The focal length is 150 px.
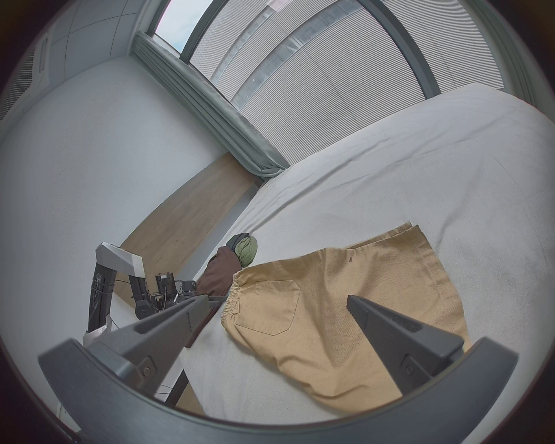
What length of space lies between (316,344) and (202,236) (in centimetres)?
100.6

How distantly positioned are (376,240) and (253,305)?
0.298 metres

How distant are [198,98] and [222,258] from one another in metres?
1.407

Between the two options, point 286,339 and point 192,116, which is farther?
point 192,116

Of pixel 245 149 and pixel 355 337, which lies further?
pixel 245 149

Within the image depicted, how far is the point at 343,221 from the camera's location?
14.44 inches

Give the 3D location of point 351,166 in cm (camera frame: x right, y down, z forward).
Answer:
(29.8, -22.7, 54.0)

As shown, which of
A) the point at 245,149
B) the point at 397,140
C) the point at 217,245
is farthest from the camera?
the point at 245,149

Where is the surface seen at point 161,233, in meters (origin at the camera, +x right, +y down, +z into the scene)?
(-0.752, 0.069, 0.820)

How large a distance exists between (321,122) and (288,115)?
0.268 m

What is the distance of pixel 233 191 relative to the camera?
1.268m

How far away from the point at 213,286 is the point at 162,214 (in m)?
0.696

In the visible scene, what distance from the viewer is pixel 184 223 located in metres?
0.937

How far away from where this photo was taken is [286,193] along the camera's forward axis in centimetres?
81.5

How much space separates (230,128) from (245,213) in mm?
781

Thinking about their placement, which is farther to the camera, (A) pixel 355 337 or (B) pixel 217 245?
(B) pixel 217 245

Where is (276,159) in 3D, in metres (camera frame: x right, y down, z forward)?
(-0.004, -0.579, 1.316)

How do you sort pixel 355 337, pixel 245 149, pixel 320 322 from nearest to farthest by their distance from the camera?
1. pixel 355 337
2. pixel 320 322
3. pixel 245 149

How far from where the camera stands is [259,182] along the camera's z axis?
1.475 m

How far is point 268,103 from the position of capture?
102.9cm

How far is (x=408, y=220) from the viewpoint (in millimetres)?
233

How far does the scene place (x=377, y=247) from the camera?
0.750 ft

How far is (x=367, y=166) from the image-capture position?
1.504 ft
